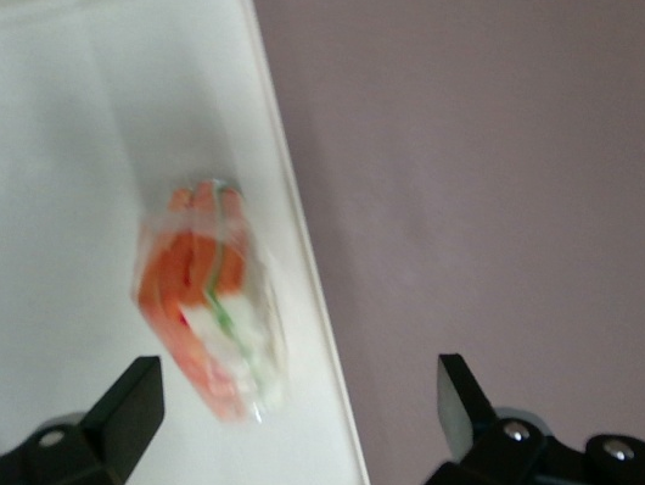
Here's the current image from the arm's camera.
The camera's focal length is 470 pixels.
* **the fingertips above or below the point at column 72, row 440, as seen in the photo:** above
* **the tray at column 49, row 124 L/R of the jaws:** left
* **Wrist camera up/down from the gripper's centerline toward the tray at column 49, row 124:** up
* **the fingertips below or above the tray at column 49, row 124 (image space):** below
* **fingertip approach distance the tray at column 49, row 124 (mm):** 133
